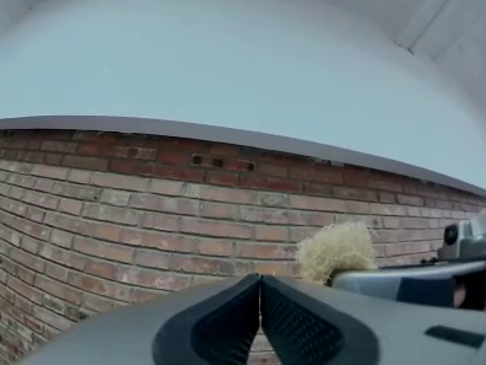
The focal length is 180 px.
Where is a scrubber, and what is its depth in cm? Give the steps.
Location: (335, 250)
Opposite edges: (326, 226), (340, 271)
Size in pixels = sqrt((340 - 326)^2 + (271 - 226)^2) = 47 px
Actual size ≈ 3.1 cm
Depth = focal length * actual size / size in pixels = 180 * 3.1 / 47 = 11.9 cm
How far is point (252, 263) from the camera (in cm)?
55.9
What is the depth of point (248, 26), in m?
0.799
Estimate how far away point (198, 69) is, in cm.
61.8
